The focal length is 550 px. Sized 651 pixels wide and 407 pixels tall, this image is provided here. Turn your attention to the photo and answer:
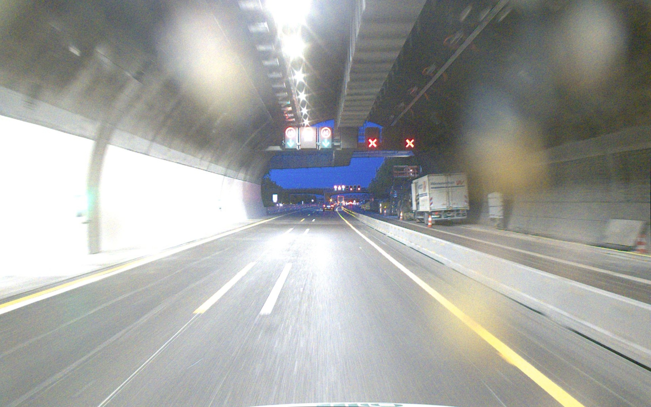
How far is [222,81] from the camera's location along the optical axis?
21.5 m

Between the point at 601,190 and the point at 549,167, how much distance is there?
451 cm

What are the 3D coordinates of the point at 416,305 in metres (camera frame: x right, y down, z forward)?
(1.30, 1.51, 8.27)

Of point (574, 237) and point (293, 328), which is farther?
point (574, 237)

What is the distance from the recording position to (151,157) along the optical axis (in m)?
19.8

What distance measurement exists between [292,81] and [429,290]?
19366 millimetres

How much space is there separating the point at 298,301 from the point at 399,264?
5542 mm

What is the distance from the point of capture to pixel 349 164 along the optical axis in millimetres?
57399

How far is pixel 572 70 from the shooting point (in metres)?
18.4

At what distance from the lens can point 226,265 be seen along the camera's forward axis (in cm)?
1316

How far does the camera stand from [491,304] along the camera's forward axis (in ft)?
27.3

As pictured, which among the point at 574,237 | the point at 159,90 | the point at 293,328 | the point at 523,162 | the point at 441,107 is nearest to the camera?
the point at 293,328

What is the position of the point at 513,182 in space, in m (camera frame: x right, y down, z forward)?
(9.97, -0.93, 29.86)

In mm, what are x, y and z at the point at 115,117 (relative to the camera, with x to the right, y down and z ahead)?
(-5937, -2177, 15124)

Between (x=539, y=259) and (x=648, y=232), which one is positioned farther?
(x=648, y=232)

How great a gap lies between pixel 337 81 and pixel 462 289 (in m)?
22.9

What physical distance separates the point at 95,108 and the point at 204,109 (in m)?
8.42

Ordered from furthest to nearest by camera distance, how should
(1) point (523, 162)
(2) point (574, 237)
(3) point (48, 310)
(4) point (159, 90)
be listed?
(1) point (523, 162) → (2) point (574, 237) → (4) point (159, 90) → (3) point (48, 310)

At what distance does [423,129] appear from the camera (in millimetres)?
39617

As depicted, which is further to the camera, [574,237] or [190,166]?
[190,166]

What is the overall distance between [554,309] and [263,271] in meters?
6.63

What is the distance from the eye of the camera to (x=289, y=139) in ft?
130

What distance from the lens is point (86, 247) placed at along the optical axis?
14.7 metres
